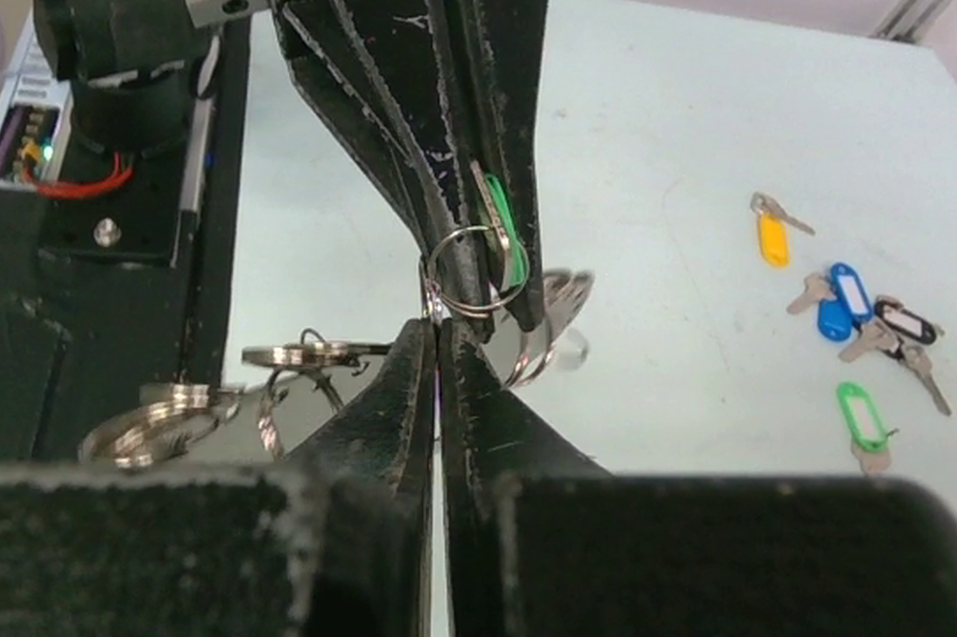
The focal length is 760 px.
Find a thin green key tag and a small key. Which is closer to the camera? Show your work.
Thin green key tag: pixel (869, 434), depth ~ 47.5 cm
Small key: pixel (818, 288), depth ~ 54.4 cm
Comparison: 47.5 < 54.4
Answer: thin green key tag
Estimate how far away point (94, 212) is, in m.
0.43
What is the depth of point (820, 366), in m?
0.50
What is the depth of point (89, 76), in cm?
37.4
